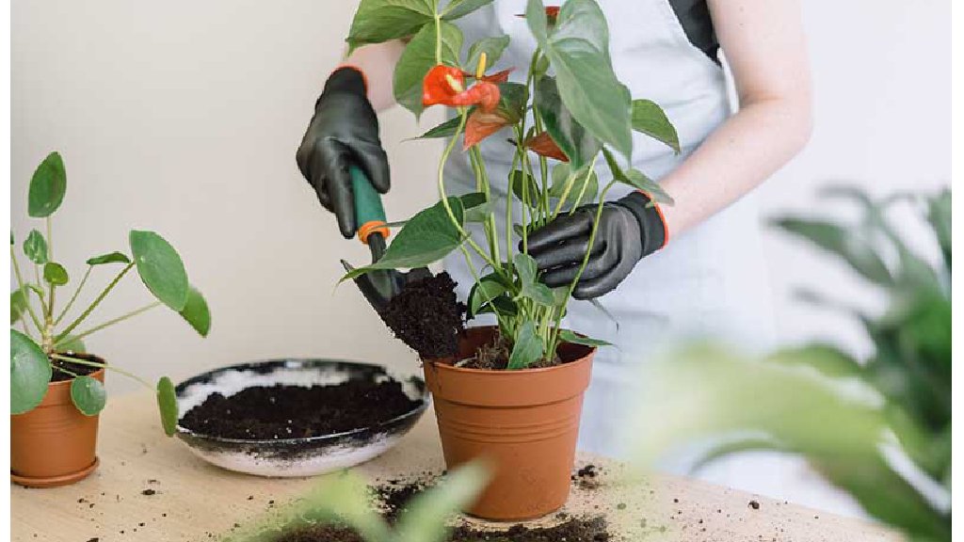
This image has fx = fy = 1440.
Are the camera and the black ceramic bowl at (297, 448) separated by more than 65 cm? yep
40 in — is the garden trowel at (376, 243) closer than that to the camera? nope
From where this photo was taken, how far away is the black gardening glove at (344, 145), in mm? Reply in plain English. The black gardening glove at (344, 145) has a depth from the camera of 1559 mm.
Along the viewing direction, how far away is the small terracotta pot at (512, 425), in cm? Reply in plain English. Along the camera's viewing axis, the small terracotta pot at (512, 425) is 127.5 cm out.
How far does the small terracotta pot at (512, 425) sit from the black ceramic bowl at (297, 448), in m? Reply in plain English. The actual distance between the black ceramic bowl at (297, 448) and the small terracotta pot at (512, 425) is close to 0.220 m.
